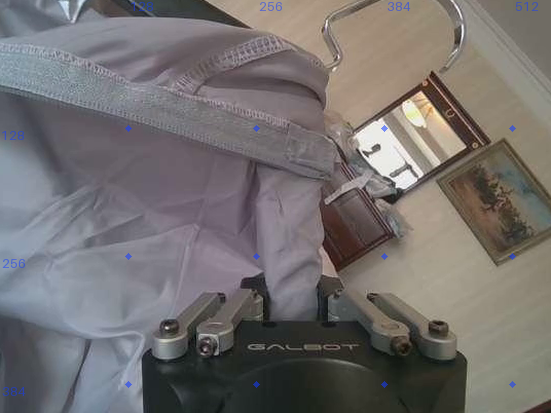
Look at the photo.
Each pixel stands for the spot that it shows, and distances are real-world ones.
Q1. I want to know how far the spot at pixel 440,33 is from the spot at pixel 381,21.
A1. 52 cm

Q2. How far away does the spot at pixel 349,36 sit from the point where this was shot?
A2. 362 cm

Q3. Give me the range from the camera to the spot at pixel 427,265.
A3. 331 cm

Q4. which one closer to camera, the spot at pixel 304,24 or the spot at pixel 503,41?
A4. the spot at pixel 503,41

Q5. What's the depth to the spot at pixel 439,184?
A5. 331 cm

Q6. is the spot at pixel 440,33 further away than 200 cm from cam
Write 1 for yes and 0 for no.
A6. 1

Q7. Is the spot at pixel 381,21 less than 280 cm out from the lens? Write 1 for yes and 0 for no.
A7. 0

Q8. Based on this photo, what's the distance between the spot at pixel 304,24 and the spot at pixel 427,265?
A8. 245 cm

